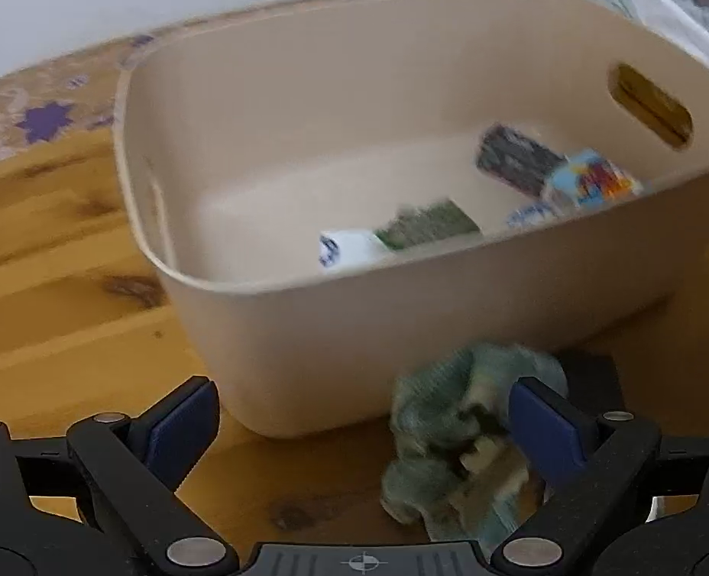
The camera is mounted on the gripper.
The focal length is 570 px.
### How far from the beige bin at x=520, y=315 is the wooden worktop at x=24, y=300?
Close to 286 mm.

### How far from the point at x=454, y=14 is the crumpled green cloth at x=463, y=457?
Close to 267 mm.

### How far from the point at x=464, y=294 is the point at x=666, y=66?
Close to 222 mm.

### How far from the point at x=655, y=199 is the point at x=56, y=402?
Close to 293 mm.

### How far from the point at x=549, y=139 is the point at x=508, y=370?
Close to 251 mm.

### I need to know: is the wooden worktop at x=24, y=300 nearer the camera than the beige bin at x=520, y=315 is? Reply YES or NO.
NO.

